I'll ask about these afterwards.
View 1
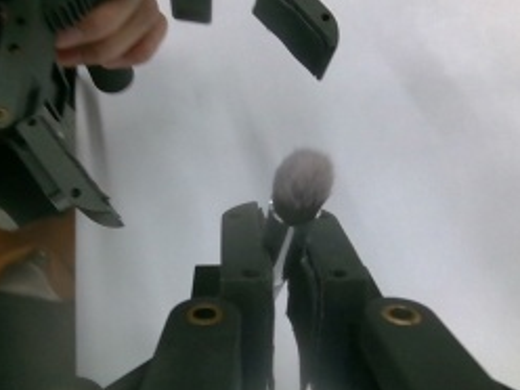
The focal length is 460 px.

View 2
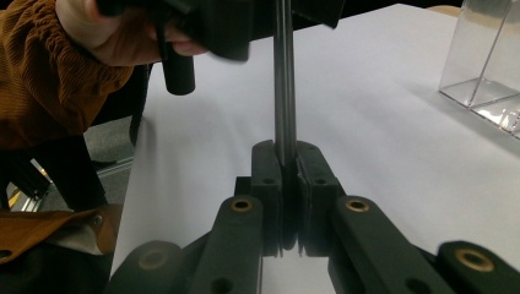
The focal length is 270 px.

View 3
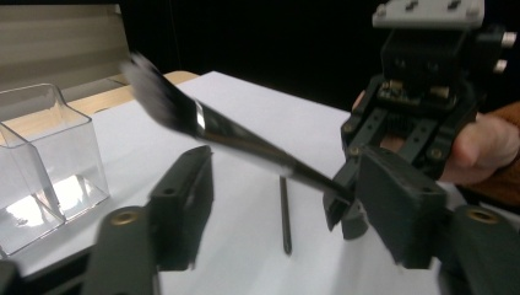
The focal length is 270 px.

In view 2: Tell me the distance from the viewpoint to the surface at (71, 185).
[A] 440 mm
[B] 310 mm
A
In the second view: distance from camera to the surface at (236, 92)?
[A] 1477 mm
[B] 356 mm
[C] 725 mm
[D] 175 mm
B
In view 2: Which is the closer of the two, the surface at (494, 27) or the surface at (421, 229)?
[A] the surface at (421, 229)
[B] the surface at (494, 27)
A
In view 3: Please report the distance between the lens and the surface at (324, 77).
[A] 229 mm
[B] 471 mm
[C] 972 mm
C
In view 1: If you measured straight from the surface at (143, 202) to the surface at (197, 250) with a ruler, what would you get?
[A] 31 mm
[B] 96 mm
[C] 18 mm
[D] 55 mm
D
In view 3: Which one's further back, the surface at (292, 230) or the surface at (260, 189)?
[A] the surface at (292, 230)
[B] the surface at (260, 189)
B
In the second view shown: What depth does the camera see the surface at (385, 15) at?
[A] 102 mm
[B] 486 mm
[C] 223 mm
B
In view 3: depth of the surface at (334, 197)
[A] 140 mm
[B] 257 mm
A
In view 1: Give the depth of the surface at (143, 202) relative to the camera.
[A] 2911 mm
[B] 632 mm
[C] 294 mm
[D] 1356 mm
C
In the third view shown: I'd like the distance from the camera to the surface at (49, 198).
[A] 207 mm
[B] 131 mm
A
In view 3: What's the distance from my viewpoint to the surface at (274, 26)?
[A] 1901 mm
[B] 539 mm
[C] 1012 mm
C
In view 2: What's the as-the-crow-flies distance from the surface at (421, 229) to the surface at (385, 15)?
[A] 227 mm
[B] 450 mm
B
